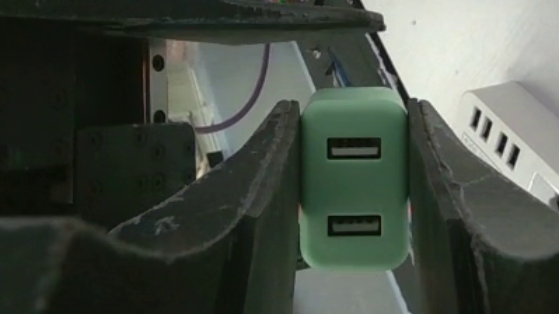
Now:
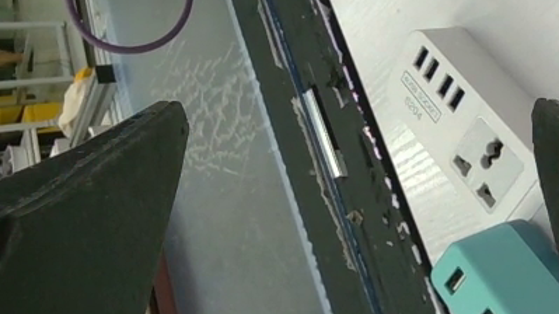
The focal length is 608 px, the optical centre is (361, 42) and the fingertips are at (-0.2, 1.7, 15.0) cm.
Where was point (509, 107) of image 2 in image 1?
out of view
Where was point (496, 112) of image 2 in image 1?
[551, 166]
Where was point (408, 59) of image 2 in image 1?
[464, 121]
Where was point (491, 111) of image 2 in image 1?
[546, 165]
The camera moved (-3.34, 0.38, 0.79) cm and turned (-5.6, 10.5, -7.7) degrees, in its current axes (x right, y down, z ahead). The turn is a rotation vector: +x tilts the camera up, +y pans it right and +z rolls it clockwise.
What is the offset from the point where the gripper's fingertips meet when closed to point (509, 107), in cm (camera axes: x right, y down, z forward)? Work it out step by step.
In image 1: out of view, so can't triangulate
Depth ≈ 28.4 cm
Right of the camera = (x − centre x) × depth ÷ focal length = (509 − 361) × 28.4 ÷ 608 = 6.9 cm
Down from the camera = (y − centre y) × depth ÷ focal length = (107 − 42) × 28.4 ÷ 608 = 3.0 cm
Offset = (right, down, depth) − fingertips = (6.9, 3.0, 28.4) − (-0.2, 1.7, 15.0) = (7.1, 1.3, 13.4) cm
If I closed now, would that point be between the fingertips? no
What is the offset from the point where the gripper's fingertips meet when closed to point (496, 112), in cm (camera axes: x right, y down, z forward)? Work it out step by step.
In image 1: (551, 166)
Lens distortion: small
With the camera's turn undone = (551, 166) rotated by (5.6, -10.5, 7.7) degrees = (419, 117)
Parallax in x = 419 − 496 = -77 px
Pixels from centre = 419 − 361 = 58 px
Depth = (focal length × move right − pixels from centre × move ahead) ÷ parallax = (608 × (-3.34) − 58 × 0.79) ÷ (-77) = (-2030.72 − 45.82) ÷ (-77) = -2076.54 ÷ (-77) = 27.0 cm
Right of the camera = (x − centre x) × depth ÷ focal length = (496 − 361) × 27.0 ÷ 608 = 6.0 cm
Down from the camera = (y − centre y) × depth ÷ focal length = (112 − 42) × 27.0 ÷ 608 = 3.1 cm
Offset = (right, down, depth) − fingertips = (6.0, 3.1, 27.0) − (-0.2, 1.7, 15.0) = (6.2, 1.4, 12.0) cm
If I closed now, would that point be between the fingertips? no
